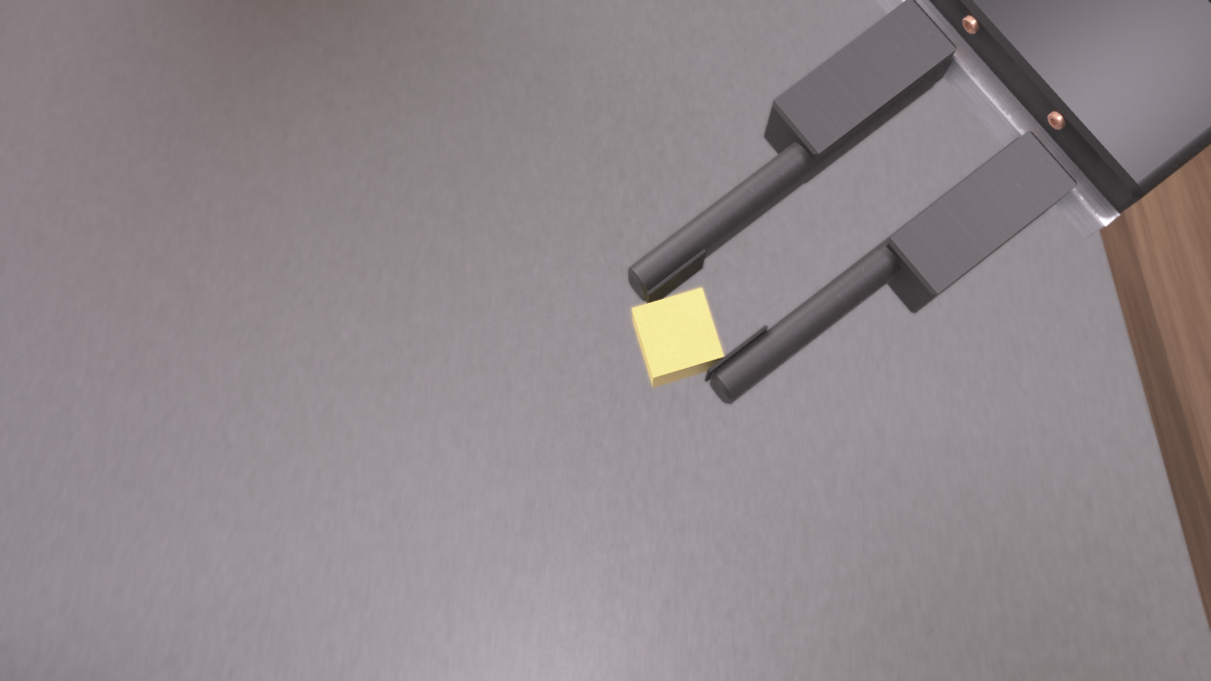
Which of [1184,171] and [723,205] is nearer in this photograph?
[723,205]

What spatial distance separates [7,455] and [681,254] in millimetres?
1391

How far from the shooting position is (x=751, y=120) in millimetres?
1710

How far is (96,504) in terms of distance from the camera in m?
1.409

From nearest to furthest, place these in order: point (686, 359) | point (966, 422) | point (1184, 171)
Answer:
point (686, 359) < point (1184, 171) < point (966, 422)

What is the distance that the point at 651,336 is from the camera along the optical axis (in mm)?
304

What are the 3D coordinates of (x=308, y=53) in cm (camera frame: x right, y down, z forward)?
(-47.1, -45.6, 185.4)

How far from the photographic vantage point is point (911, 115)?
1696 mm

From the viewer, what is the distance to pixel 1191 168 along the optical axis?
0.451 m

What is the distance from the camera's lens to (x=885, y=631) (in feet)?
4.135

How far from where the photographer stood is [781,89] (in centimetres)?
174.4

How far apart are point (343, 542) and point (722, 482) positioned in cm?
44.8

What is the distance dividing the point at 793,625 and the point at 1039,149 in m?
1.034

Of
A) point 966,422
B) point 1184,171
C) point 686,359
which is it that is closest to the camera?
point 686,359

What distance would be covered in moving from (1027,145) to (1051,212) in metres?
1.370

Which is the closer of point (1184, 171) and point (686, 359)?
point (686, 359)

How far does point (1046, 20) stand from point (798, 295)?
4.029 ft

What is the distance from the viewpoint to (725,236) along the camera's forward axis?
31.3 cm

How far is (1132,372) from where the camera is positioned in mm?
1427

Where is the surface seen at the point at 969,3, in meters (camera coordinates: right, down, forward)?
(0.095, -0.089, 0.306)

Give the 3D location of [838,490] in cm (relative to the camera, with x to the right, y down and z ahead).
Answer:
(27.2, 17.5, 136.0)

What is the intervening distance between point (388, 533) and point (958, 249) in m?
1.144
